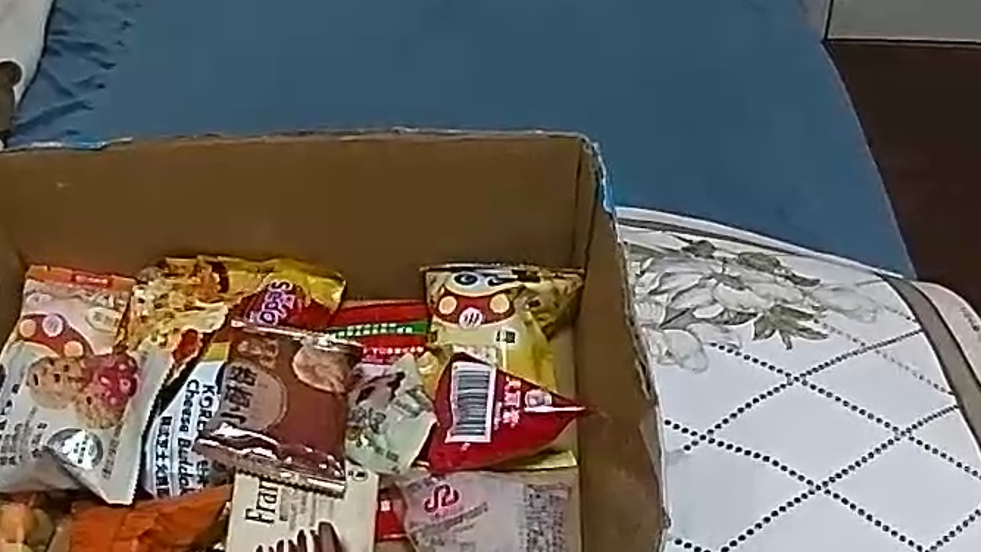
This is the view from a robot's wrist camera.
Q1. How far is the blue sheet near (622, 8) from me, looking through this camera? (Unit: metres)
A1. It's 1.292 m away.

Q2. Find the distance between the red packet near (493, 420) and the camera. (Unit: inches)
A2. Looks like 15.9 in.

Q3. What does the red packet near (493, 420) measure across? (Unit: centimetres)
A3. I'd estimate 5.4 cm.

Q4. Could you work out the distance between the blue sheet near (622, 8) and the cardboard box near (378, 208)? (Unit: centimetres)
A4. My estimate is 93.0 cm.

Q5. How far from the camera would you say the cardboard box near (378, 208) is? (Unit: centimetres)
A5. That's 48.2 cm.

